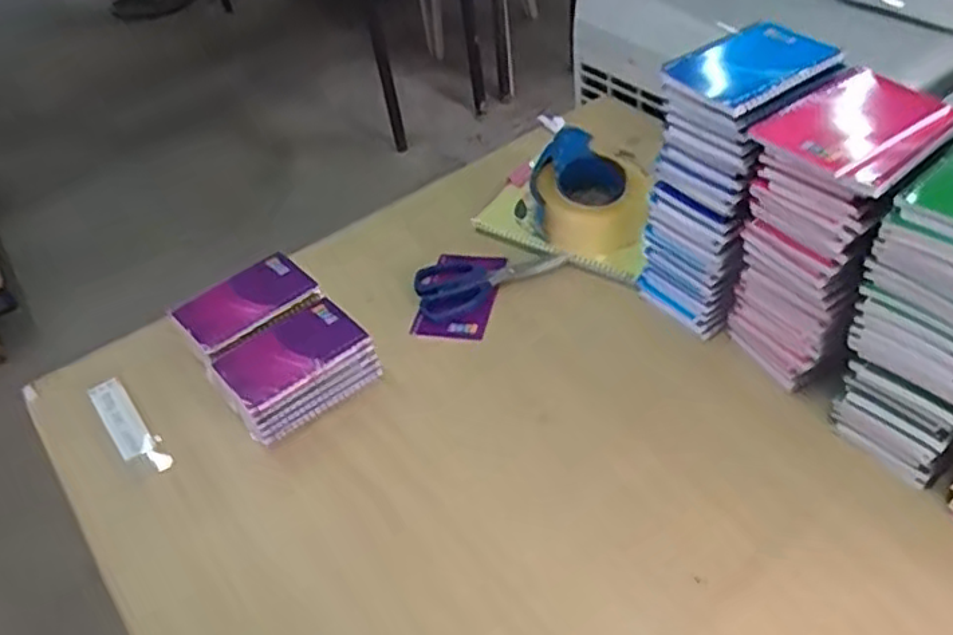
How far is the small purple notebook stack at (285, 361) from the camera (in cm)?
75.0
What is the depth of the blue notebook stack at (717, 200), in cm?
72.7
